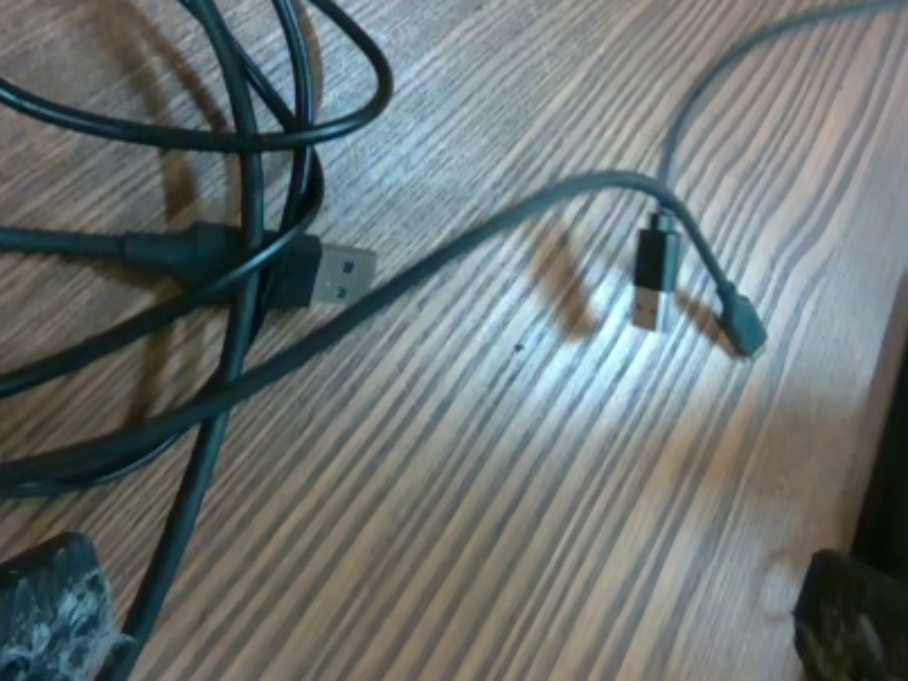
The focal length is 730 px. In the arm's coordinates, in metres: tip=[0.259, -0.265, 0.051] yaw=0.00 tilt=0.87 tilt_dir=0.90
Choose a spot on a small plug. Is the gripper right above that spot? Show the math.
Small plug: pixel (656, 249)
Going straight down, the gripper lands at: (257, 531)
Offset right in the picture ≈ 0.127 m
Offset up in the picture ≈ 0.083 m
Picture right, in the arm's axes = (cos(yaw), sin(yaw)) = (cos(0.00), sin(0.00)) = (1.000, 0.000)
Picture up, in the arm's axes = (-sin(yaw), cos(yaw)) = (0.000, 1.000)
Move = offset right · picture right + offset up · picture up = 0.127 · (1.000, 0.000) + 0.083 · (0.000, 1.000) = (0.127, 0.083) m
Goal = tip + move = (0.259, -0.265) + (0.127, 0.083) = (0.386, -0.182) m
Distance to move = √(0.127² + 0.083²) = 0.152 m
Lined up (within 0.02 m)? 0.152 ≥ 0.02, so no
